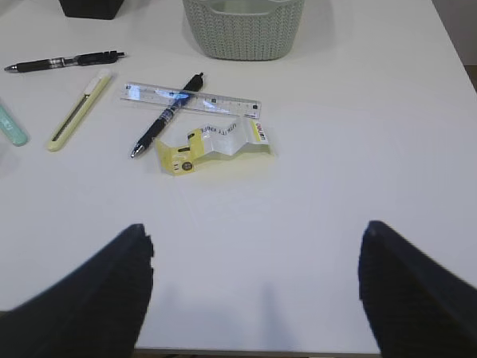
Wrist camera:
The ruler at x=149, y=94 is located 380 millimetres from the end effector's fingertips.
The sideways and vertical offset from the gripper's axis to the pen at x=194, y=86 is 65 millimetres left and 52 millimetres down.
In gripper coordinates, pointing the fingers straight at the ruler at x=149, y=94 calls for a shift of 117 millimetres left and 58 millimetres down.
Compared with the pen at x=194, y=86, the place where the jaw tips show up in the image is lower.
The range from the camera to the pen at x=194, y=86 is 477 millimetres.
